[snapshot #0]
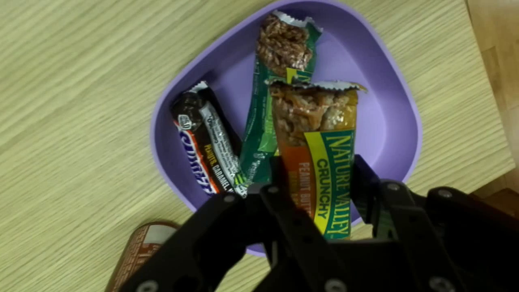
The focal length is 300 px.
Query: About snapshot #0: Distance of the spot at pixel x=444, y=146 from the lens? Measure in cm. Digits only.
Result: 26.8
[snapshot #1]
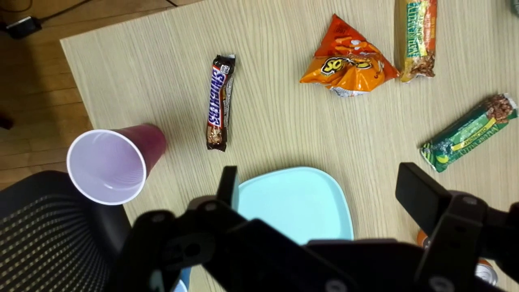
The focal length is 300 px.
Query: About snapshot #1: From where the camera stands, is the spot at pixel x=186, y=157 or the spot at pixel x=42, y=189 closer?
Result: spot at pixel x=186, y=157
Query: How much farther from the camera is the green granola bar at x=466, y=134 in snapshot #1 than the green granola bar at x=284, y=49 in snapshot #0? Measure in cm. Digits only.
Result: 21.6
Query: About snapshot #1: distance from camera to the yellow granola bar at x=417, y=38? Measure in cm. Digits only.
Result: 38.2
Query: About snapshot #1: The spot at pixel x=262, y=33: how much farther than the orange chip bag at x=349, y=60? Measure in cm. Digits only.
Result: 5.8
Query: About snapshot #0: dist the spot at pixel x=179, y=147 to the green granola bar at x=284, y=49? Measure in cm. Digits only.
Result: 11.0
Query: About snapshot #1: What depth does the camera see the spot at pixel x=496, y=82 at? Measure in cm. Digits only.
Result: 41.5
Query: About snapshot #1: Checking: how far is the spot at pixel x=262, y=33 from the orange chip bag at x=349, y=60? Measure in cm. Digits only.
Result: 13.0
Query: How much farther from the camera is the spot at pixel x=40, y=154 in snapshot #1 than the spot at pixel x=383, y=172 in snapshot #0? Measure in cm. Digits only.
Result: 105.9
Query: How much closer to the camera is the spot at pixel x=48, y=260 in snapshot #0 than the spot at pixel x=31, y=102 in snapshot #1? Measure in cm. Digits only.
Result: 99.4
